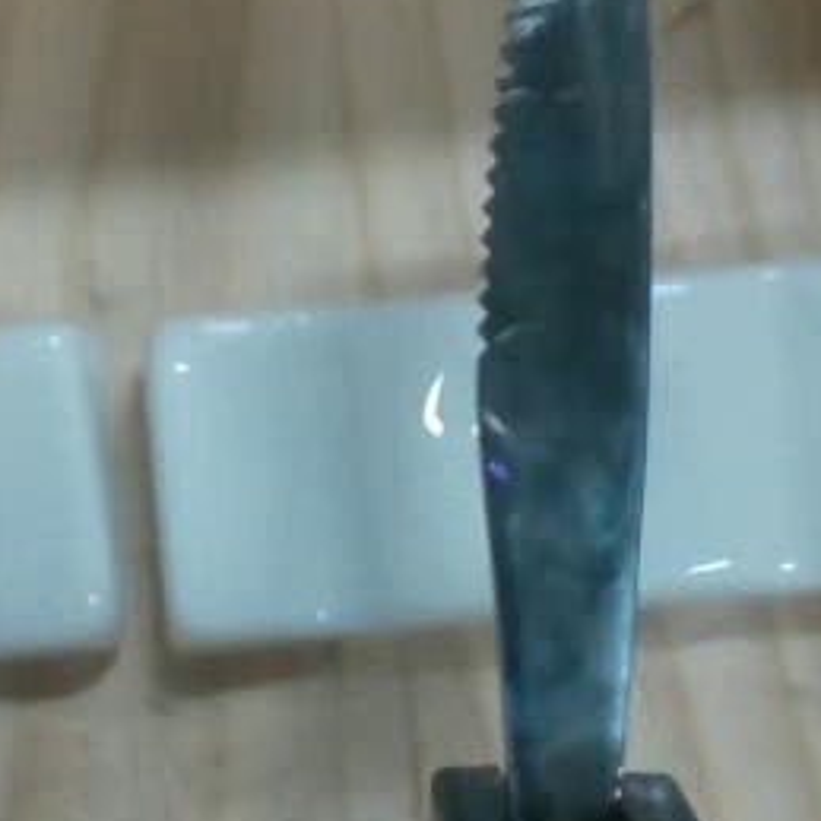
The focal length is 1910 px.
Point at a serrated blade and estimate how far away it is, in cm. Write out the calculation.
Position in the image: (568, 204)
Edges: (486, 340), (648, 342)
Span in the image = √((648 - 486)² + (342 - 340)²) = 162 px
Real span ≈ 1.4 cm
Distance from the camera = focal length × real span / span in the image = 1910 × 1.4 / 162 = 16.5 cm
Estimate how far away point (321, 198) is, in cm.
28.0
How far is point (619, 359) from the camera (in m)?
0.171
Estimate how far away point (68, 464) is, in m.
0.256
